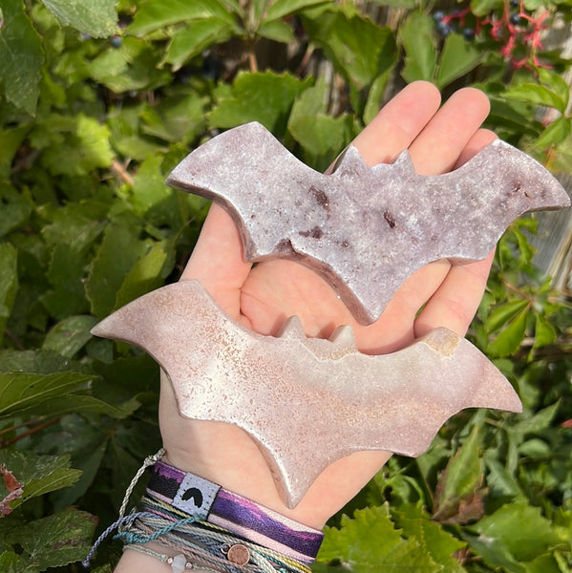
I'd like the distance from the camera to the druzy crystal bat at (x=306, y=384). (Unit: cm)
The distance from the camera to the druzy crystal bat at (x=306, y=384) is 32.4 centimeters.
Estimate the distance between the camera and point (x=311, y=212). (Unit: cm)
The image puts point (x=311, y=212) at a depth of 33.6 centimeters.
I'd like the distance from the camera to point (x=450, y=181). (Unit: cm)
The distance between the lens and point (x=450, y=181) is 34.5 centimeters.
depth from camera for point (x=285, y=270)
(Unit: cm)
The estimated depth of point (x=285, y=270) from the camera is 35.1 centimeters.
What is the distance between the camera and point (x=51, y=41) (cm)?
The estimated depth of point (x=51, y=41) from the camera is 40.8 centimeters.
